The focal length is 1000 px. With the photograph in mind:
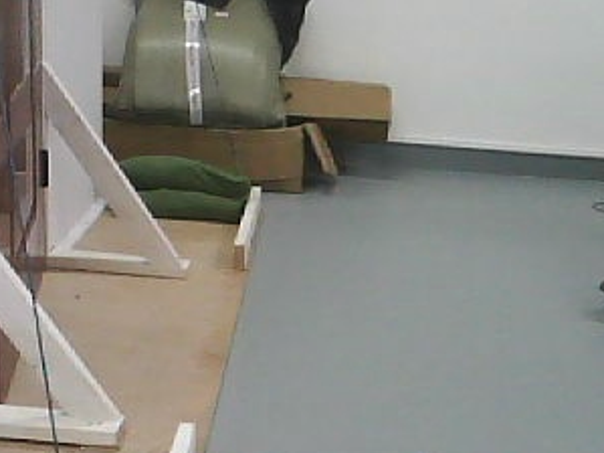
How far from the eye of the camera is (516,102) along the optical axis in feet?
13.751

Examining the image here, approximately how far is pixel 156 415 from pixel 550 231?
6.378 feet

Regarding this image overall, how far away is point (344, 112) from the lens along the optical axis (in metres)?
3.928

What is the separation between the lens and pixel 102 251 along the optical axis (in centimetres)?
294.8

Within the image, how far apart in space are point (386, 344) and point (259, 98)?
146.0 centimetres

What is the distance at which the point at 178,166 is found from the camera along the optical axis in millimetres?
3276

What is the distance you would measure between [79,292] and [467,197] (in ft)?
5.916

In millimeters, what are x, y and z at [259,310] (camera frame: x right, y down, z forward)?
(-112, 222, 2631)

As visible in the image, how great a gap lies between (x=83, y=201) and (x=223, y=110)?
0.708 metres

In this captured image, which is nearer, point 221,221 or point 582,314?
point 582,314

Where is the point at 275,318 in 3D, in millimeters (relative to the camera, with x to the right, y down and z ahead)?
(-68, 239, 2577)

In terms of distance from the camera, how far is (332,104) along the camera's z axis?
3.944 m

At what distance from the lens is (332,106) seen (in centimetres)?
393.7

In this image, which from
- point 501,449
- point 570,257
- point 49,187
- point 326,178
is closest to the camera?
point 501,449

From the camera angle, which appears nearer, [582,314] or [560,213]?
[582,314]

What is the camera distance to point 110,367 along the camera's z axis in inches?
87.06

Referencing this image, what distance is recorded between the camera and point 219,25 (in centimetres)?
371.5

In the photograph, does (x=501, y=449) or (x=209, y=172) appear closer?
(x=501, y=449)

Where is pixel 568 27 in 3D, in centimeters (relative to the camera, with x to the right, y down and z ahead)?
(107.7, -80.2, 407.6)

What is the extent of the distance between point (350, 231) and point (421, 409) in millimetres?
1274

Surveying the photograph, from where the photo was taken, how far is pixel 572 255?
10.755 feet

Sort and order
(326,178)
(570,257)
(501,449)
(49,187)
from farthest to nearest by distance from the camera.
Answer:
(326,178) → (570,257) → (49,187) → (501,449)

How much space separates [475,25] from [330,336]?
2.036 metres
